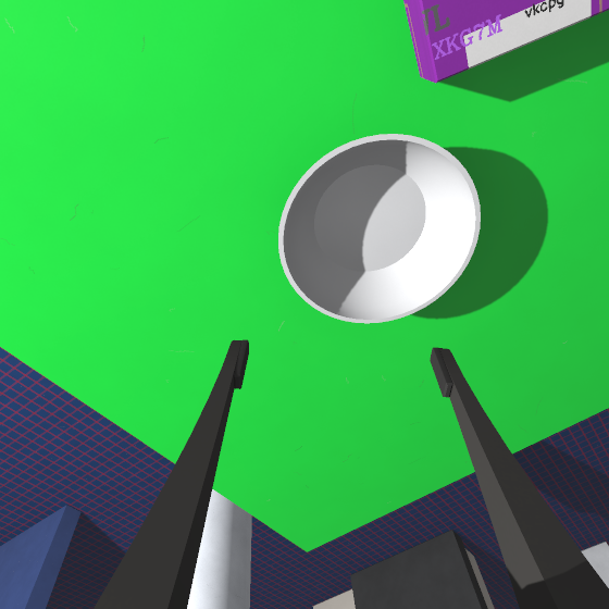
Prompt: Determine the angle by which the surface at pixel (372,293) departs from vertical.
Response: 41°.

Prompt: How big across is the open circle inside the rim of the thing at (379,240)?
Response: 9.3 cm.

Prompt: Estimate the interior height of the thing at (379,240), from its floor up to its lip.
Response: 2.3 cm.

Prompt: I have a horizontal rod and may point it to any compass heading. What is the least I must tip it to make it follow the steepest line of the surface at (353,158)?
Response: 48°.

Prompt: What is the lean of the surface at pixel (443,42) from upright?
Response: 90°.

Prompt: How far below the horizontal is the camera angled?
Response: 57°.

